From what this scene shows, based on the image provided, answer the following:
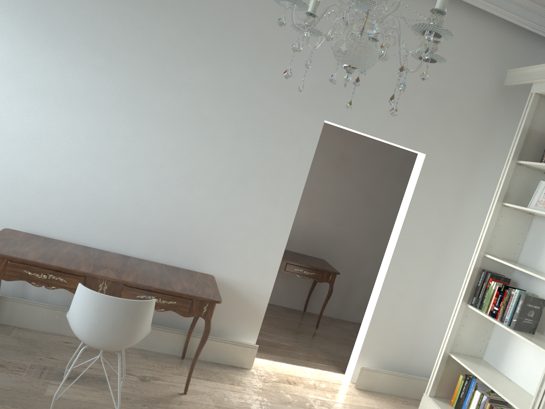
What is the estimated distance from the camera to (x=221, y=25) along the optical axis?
10.8 ft

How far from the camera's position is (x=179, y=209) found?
3450 mm

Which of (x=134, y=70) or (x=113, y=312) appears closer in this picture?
(x=113, y=312)

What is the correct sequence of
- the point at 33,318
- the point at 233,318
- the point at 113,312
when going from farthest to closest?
the point at 233,318
the point at 33,318
the point at 113,312

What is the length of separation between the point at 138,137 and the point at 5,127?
849 mm

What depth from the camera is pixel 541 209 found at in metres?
3.36

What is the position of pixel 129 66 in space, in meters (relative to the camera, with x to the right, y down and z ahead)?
(-0.97, -0.94, 3.22)

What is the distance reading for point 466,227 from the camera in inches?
157

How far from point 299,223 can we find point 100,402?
3.12m

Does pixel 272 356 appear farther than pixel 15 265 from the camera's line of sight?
Yes

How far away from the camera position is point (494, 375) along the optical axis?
3447 mm

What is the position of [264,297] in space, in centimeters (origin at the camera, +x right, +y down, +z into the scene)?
(-6, 73, 370)

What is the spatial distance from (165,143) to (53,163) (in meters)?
0.76

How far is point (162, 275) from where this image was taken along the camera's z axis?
10.3 ft

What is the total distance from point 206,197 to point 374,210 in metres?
2.69

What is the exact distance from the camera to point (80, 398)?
267 centimetres

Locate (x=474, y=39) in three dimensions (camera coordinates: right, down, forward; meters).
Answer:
(1.60, -1.31, 3.74)

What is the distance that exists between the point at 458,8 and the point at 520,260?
2014mm

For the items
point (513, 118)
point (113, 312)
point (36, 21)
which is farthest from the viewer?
point (513, 118)

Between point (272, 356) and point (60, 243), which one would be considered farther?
point (272, 356)

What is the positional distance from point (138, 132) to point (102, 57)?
543mm

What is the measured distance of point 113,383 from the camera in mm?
2918

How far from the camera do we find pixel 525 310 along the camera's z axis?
3.18 meters
